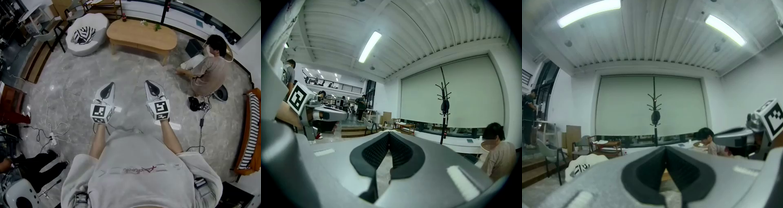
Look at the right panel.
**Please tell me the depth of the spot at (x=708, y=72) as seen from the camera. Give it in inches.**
The spot at (x=708, y=72) sits about 91.4 in away.

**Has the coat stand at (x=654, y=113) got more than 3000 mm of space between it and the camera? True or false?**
False

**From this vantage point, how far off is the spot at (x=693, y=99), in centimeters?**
Somewhere near 228.2 cm.

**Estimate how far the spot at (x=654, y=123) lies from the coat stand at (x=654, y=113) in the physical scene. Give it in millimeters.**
Around 205 mm.

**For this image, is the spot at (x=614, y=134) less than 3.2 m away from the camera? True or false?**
True

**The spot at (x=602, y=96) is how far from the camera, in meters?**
About 2.108 m from the camera.

